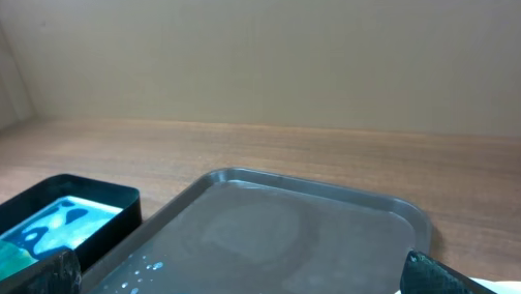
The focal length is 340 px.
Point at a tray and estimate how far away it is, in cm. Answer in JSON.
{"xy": [270, 252], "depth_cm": 35.4}
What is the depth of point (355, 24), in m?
0.537
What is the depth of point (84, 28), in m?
0.773
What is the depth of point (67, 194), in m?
0.506
